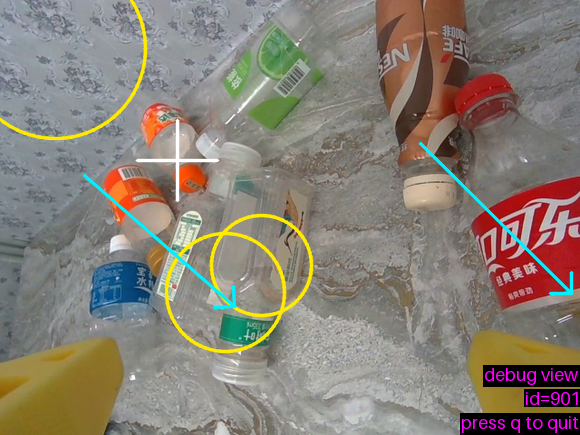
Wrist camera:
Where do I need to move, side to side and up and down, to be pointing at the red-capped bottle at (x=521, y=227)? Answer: right by 10.1 cm, up by 0.2 cm
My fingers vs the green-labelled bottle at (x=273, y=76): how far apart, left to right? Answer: left by 1.6 cm
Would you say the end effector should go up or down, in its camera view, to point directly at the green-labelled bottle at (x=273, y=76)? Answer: up
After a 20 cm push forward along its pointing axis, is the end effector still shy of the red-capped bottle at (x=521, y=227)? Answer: nope
